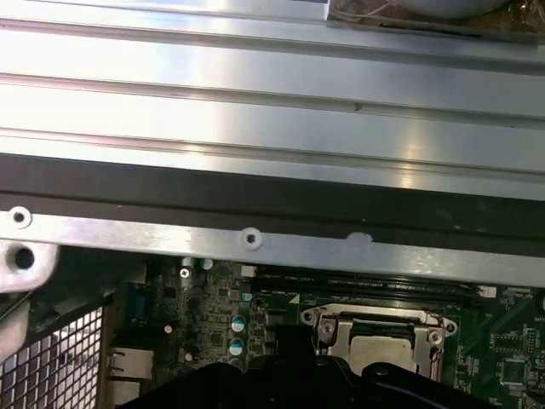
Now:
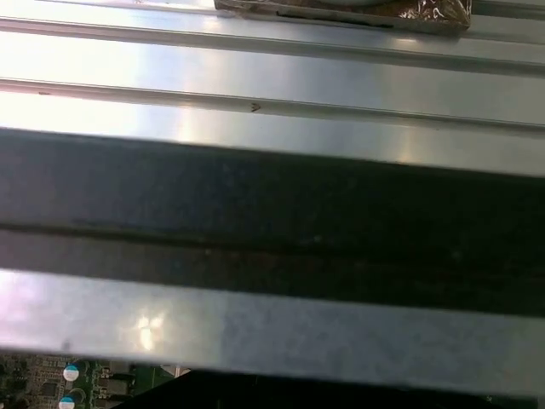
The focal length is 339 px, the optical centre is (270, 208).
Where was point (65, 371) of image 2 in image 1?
[233, 324]
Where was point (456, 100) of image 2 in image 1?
[532, 102]
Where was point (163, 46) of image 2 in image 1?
[280, 53]
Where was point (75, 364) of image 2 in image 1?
[238, 319]
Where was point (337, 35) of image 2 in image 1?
[431, 44]
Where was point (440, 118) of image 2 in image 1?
[517, 117]
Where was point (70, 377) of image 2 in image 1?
[237, 329]
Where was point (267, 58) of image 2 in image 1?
[371, 64]
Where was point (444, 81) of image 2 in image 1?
[521, 84]
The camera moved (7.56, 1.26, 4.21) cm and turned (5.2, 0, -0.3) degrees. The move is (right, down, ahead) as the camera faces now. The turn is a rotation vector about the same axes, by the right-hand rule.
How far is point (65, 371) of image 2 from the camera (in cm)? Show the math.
Match in image 1: (233, 324)
Lens distortion: small
With the camera's turn undone = (233, 324) rotated by (-5.2, 0, 0.3) degrees = (231, 359)
Parallax in x = 231 − 65 = 166 px
Pixels from centre = 231 − 270 = -39 px
Depth = (focal length × move right − pixels from centre × move ahead) / parallax = (339 × 7.56 − (-39) × 4.21) / 166 = (2562.84 − (-164.19)) / 166 = 2727.03 / 166 = 16.4 cm
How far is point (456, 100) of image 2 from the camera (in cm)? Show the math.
Match in image 1: (532, 102)
Lens distortion: small
With the camera's turn undone = (532, 102) rotated by (-5.2, 0, 0.3) degrees = (526, 136)
Parallax in x = 526 − 456 = 70 px
Pixels from centre = 526 − 270 = 256 px
Depth = (focal length × move right − pixels from centre × move ahead) / parallax = (339 × 7.56 − 256 × 4.21) / 70 = (2562.84 − 1077.76) / 70 = 1485.08 / 70 = 21.2 cm
